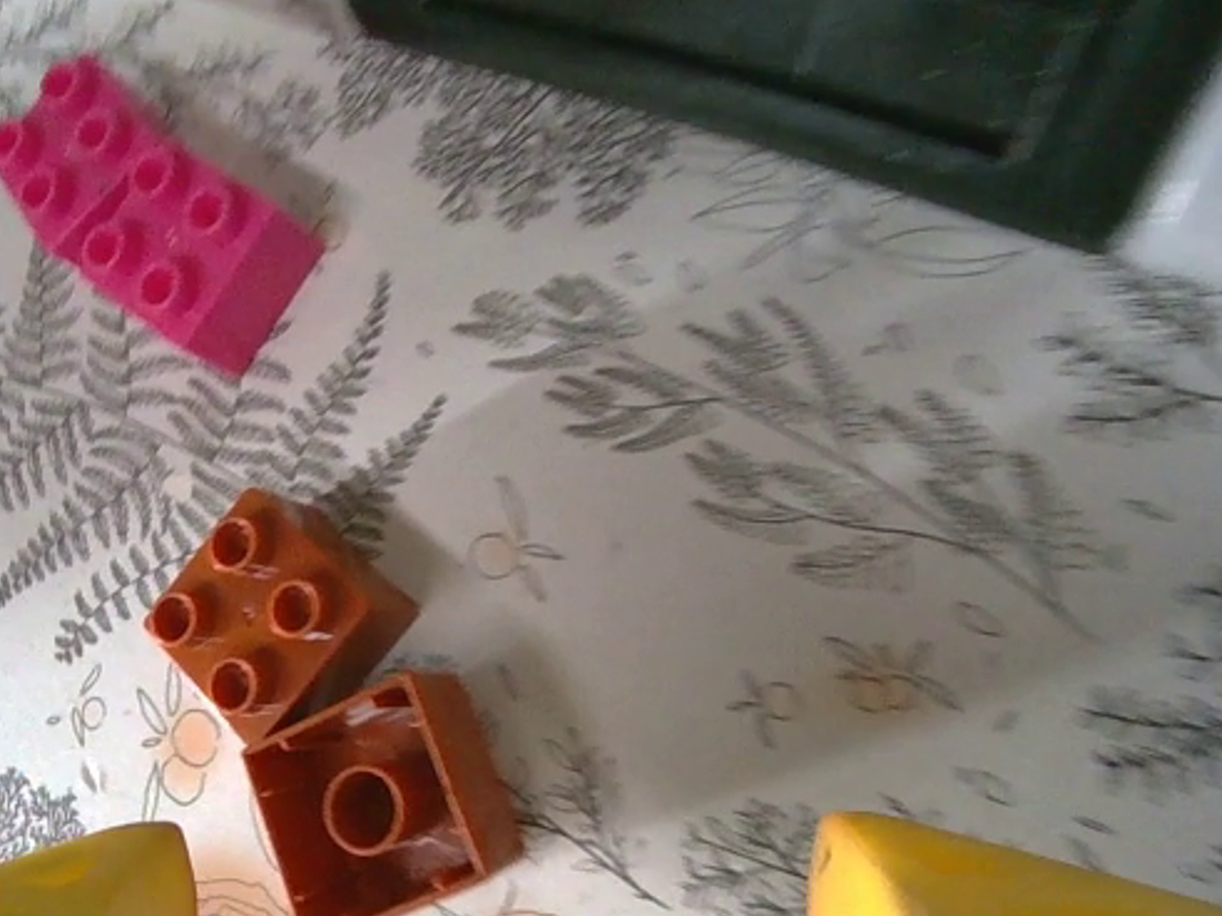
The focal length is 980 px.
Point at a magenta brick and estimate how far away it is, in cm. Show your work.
Location: (153, 212)
Edge pixels: (93, 282), (193, 155)
Apparent size = sqrt((193 - 93)**2 + (282 - 155)**2) = 162 px
Real size ~ 3.0 cm
Distance from the camera = focal length * real size / apparent size = 980 * 3.0 / 162 = 18.1 cm
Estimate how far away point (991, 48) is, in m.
0.114
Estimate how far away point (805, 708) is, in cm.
14.7
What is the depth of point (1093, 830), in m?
0.131
